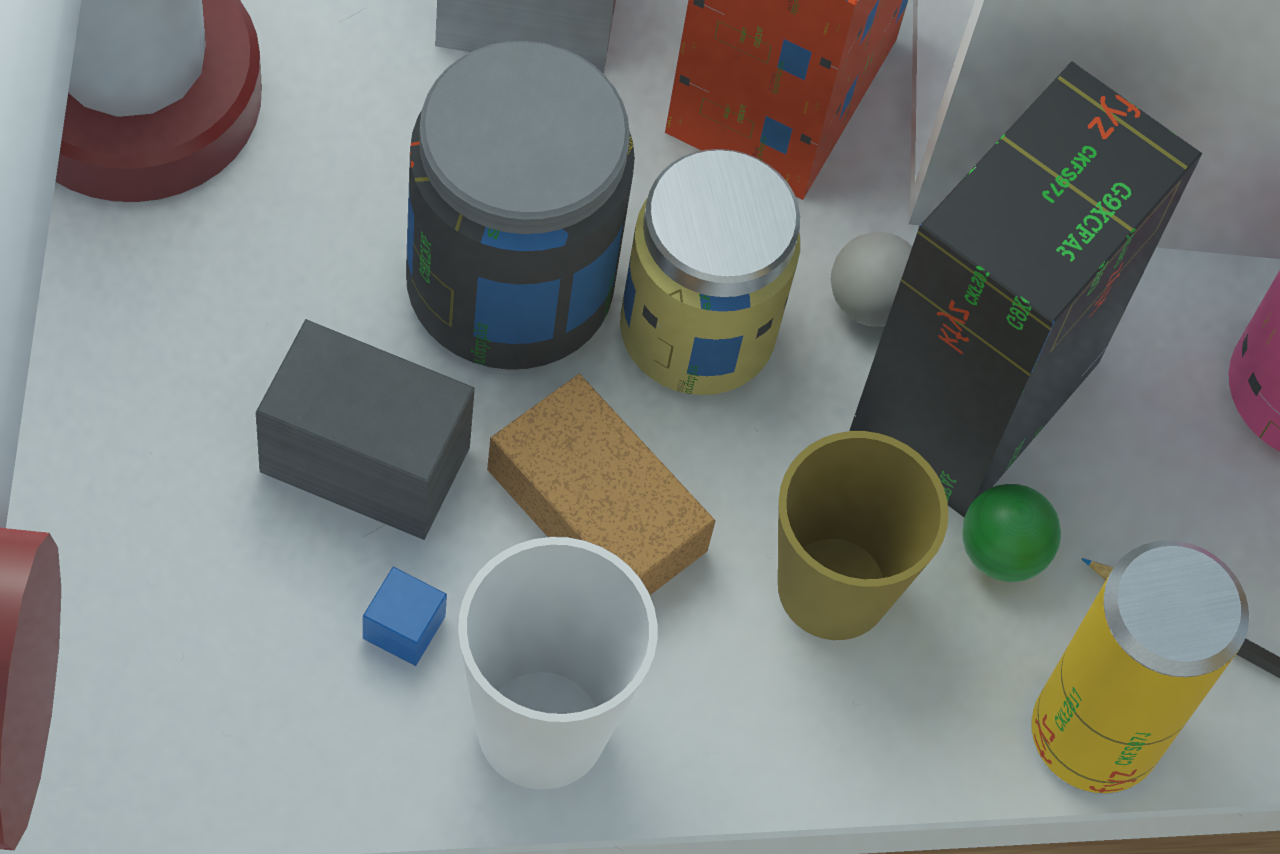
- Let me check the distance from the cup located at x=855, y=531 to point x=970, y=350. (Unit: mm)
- around 112 millimeters
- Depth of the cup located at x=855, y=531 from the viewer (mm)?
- around 1176 millimeters
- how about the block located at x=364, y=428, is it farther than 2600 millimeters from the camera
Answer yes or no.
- no
